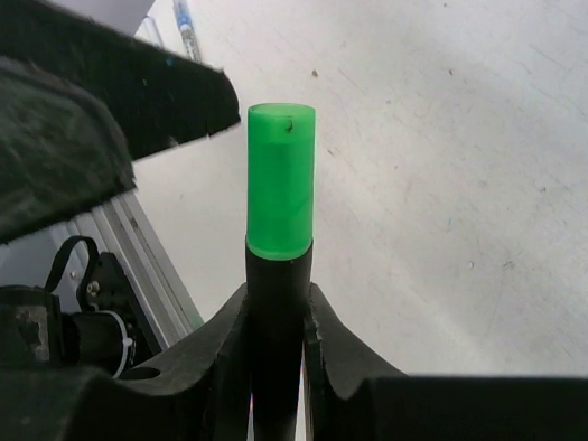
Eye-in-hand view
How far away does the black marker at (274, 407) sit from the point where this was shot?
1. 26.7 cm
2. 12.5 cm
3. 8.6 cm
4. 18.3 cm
2
